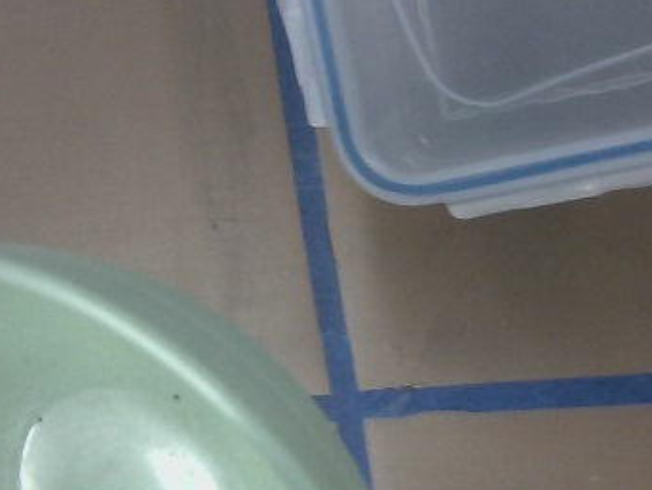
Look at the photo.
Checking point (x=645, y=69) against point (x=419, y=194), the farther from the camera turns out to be point (x=645, y=69).
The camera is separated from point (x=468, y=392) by 11.7 in.
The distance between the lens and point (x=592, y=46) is 10.7 in.
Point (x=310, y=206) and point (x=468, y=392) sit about 3.3 in from each other.
